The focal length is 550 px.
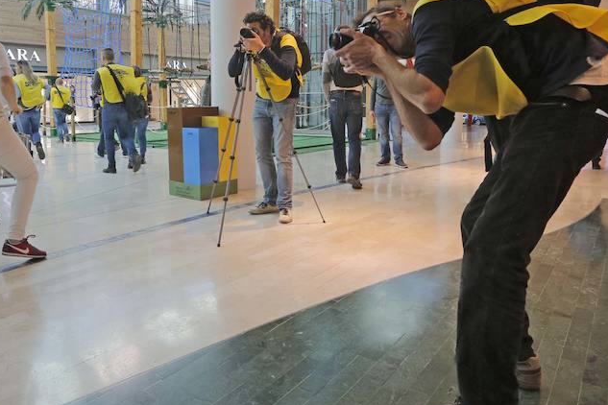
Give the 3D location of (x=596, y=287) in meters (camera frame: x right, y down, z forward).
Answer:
(1.52, 0.44, 2.98)

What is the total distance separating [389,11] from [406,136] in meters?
12.2

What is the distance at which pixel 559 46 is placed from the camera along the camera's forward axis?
4.67ft

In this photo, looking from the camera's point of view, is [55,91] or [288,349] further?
[55,91]

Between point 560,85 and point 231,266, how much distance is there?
2.14m

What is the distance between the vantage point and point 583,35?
4.71 feet

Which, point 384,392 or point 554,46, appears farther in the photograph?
point 384,392

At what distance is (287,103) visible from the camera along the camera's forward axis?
171 inches

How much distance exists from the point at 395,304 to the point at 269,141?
7.44 feet

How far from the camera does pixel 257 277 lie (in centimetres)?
297

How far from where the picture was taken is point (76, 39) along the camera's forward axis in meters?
19.5

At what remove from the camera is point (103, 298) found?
102 inches

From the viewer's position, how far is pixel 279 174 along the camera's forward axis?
14.7 ft

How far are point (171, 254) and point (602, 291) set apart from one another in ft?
7.83

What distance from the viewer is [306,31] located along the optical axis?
15343 mm

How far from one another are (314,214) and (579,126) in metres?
3.25

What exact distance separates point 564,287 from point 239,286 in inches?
66.5

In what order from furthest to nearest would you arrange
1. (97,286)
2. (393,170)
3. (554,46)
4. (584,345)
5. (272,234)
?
1. (393,170)
2. (272,234)
3. (97,286)
4. (584,345)
5. (554,46)

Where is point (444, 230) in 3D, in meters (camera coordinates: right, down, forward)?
(1.03, 0.21, 4.13)

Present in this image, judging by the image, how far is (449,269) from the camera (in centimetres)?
320

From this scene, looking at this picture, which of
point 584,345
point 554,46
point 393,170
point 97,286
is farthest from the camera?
point 393,170

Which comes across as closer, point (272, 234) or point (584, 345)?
point (584, 345)

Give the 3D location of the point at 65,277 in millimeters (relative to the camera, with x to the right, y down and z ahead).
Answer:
(-1297, 410, 2900)
